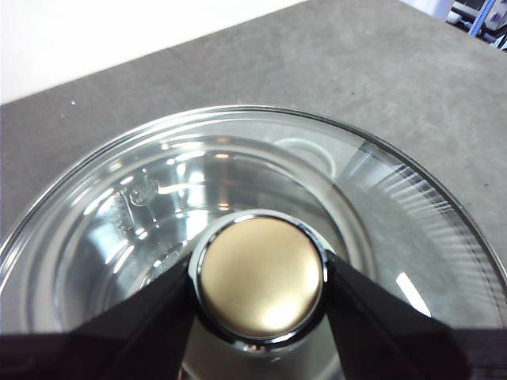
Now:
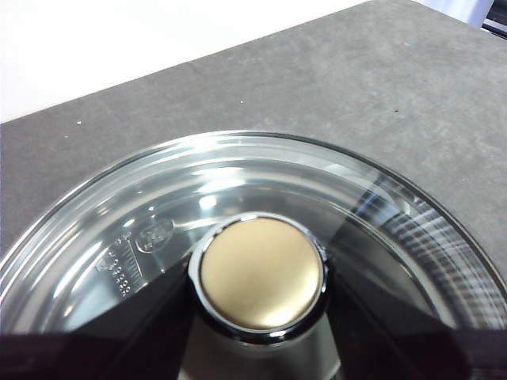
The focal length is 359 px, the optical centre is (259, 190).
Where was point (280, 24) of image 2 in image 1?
[254, 12]
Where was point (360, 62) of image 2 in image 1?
[324, 49]
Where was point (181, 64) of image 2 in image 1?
[163, 49]
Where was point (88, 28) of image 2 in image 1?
[79, 18]
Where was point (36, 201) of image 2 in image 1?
[41, 170]
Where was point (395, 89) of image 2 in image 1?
[353, 74]
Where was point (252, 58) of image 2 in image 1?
[227, 45]
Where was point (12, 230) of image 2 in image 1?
[22, 194]
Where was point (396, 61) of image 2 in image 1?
[357, 48]
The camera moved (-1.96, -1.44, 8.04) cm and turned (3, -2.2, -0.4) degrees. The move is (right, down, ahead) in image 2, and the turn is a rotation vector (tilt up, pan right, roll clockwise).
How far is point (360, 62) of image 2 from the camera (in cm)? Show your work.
Match in image 1: (324, 49)
Lens distortion: small
Without the rotation = (324, 49) rotated by (-3, 2.2, 0.4) degrees = (338, 70)
Parallax in x = 338 - 360 = -22 px
Pixels from centre = 338 - 259 = 79 px
Depth = (focal length * move right - pixels from centre * move ahead) / parallax = (359 * (-1.96) - 79 * 8.04) / (-22) = (-703.64 - 635.16) / (-22) = -1338.8 / (-22) = 60.9 cm
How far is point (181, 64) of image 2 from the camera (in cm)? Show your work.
Match in image 1: (163, 49)
Lens distortion: small
Without the rotation = (163, 49) rotated by (-3, 2.2, 0.4) degrees = (180, 71)
Parallax in y = 71 - 64 = 7 px, too small to triangulate
Depth by eye: about 59.0 cm
